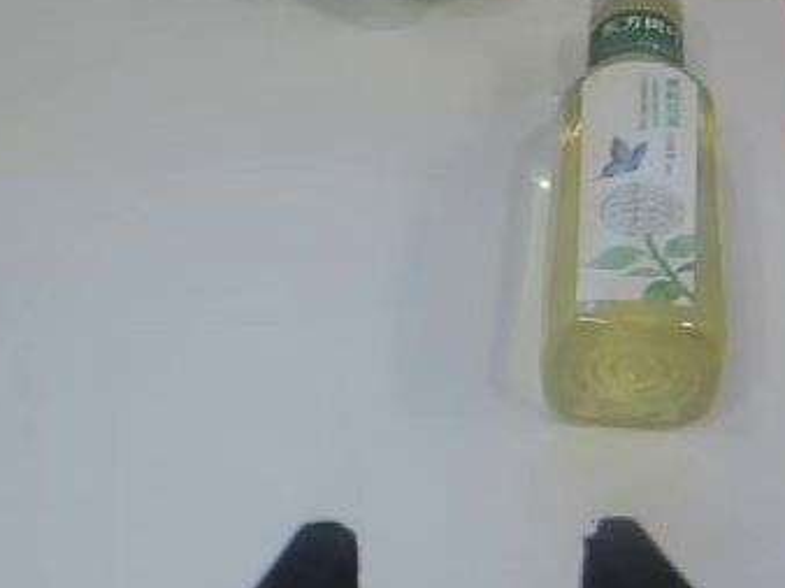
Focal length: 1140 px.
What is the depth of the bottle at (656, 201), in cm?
40.1
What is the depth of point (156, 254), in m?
0.46
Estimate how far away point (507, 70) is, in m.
0.53
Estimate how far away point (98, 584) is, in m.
0.37
